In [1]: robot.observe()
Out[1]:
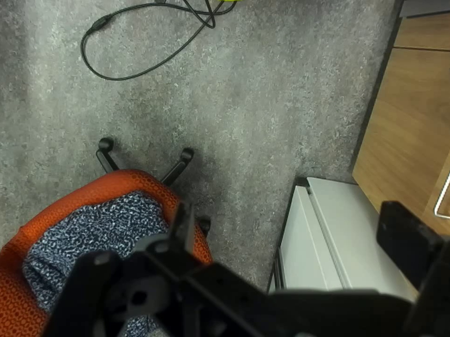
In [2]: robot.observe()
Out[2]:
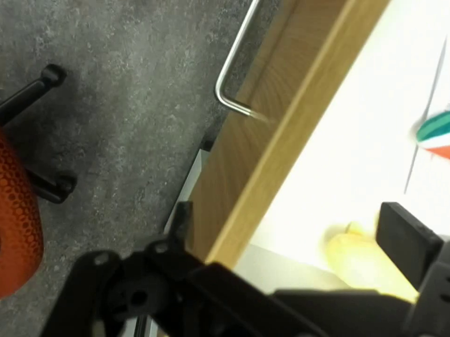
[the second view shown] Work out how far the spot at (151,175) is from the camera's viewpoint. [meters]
Its depth is about 1.15 m.
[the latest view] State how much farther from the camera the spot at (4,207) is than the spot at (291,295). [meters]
By about 0.53 m.
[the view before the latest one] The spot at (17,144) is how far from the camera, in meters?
1.57 m.
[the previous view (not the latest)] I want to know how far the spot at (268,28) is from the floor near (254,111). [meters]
Straight line: 0.32 m.
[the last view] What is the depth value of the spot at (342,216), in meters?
Roughly 0.34 m from the viewpoint.
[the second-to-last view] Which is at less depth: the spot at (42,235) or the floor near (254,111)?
The spot at (42,235) is nearer.
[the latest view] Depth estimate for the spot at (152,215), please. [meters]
Looks like 1.21 m.
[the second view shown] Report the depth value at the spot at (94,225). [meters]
I'd say 1.23 m.
